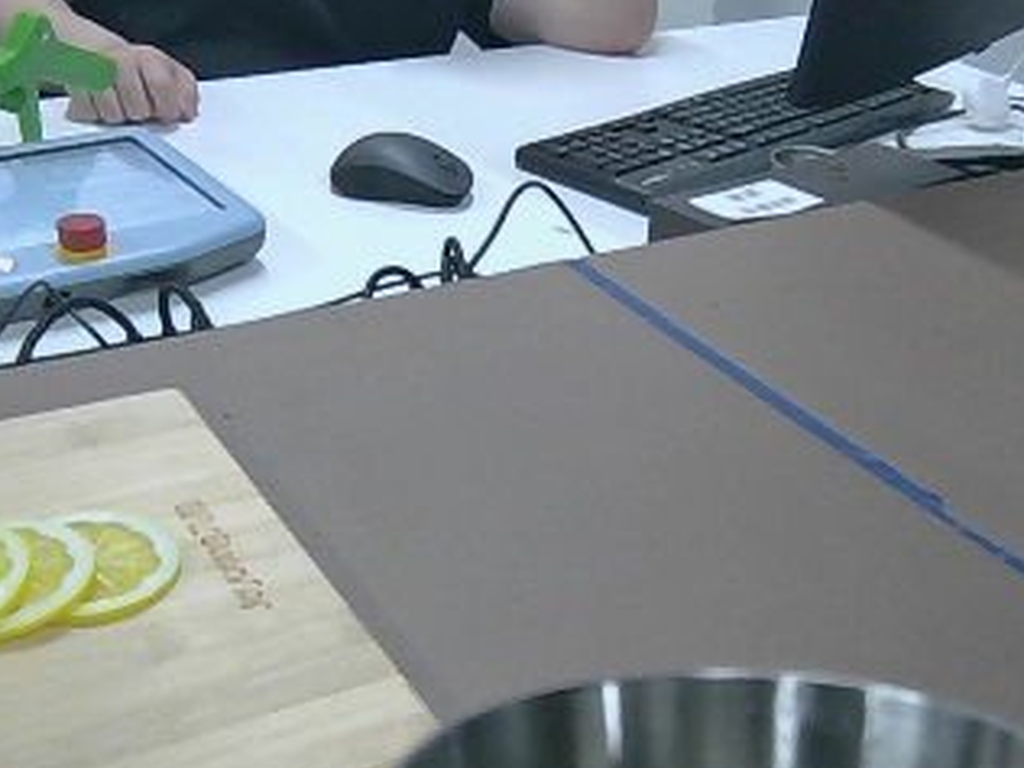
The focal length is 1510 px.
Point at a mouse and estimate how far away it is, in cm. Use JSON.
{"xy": [390, 163], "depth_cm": 110.1}
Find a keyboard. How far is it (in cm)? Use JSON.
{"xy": [724, 137], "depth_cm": 123.4}
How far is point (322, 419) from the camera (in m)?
0.611
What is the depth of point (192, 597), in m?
0.470
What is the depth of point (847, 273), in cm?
78.1
